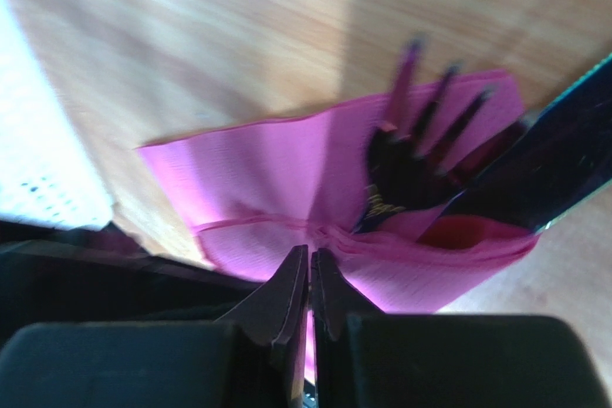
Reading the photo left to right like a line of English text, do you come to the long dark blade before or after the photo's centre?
after
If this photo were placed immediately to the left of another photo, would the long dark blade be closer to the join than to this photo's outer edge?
yes
